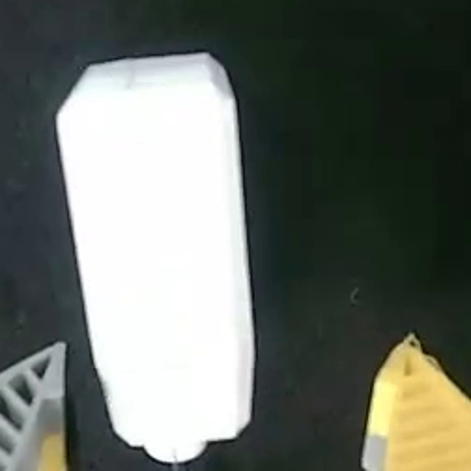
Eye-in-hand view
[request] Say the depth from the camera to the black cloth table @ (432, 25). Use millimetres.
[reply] 123 mm, roughly.
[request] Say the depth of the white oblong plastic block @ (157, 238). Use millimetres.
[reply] 103 mm, roughly.
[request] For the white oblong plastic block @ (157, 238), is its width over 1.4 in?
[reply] no
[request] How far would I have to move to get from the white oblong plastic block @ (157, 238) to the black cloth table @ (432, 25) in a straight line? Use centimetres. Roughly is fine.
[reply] roughly 5 cm
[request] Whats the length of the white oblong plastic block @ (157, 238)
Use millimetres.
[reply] 54 mm or so.
